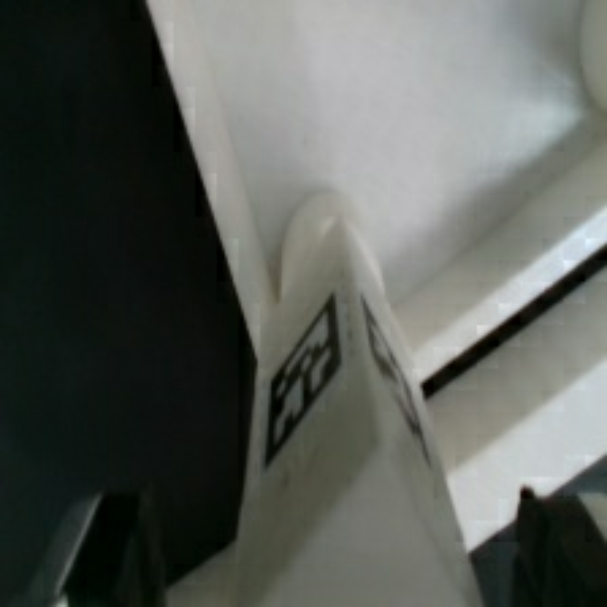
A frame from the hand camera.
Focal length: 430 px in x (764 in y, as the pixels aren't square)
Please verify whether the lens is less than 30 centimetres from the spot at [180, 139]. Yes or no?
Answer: yes
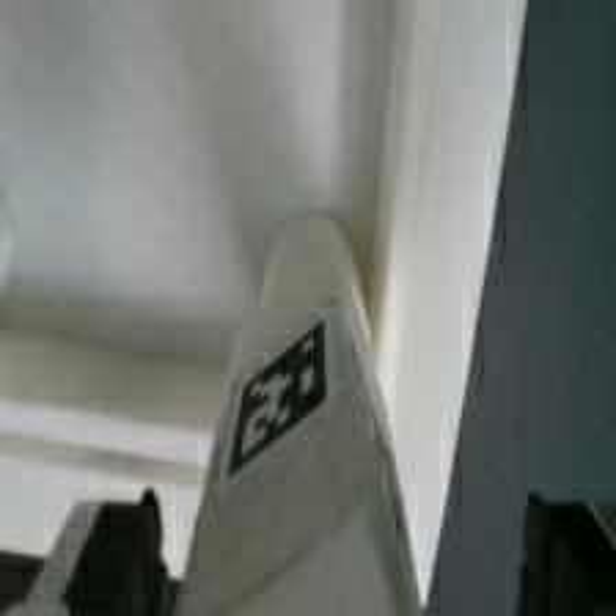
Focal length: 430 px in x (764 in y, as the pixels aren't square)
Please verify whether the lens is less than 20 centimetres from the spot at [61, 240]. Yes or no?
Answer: yes
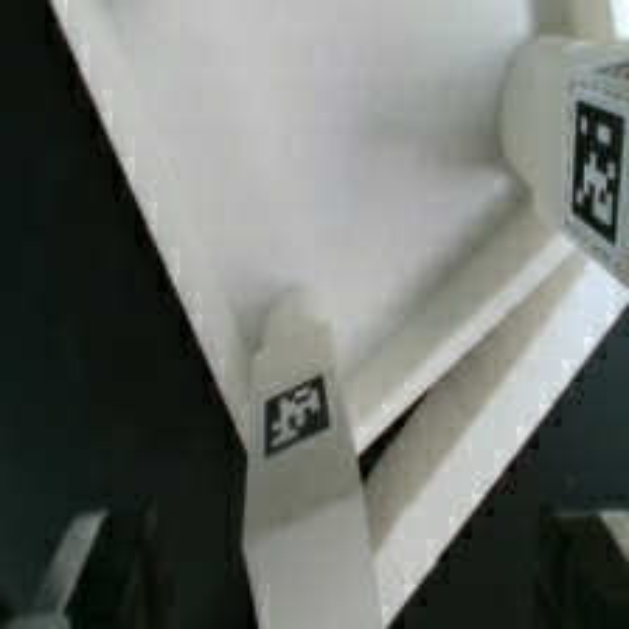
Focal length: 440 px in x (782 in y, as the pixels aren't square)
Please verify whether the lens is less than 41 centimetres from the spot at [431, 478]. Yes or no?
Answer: yes
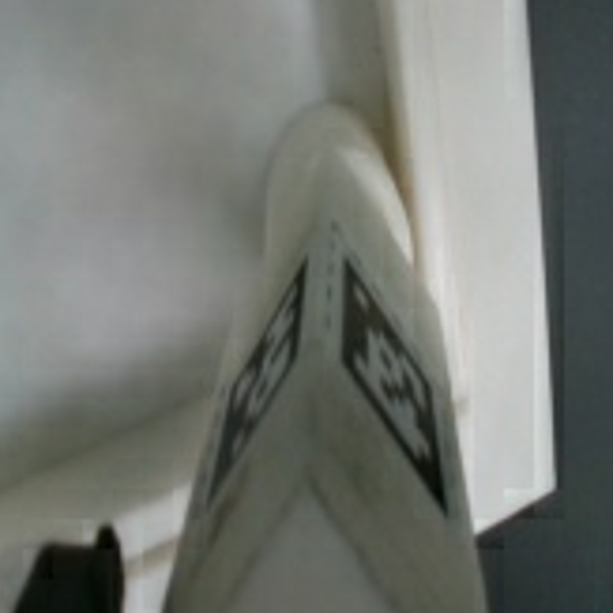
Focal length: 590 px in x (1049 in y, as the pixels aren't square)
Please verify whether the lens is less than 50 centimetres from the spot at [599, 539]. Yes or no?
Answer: yes
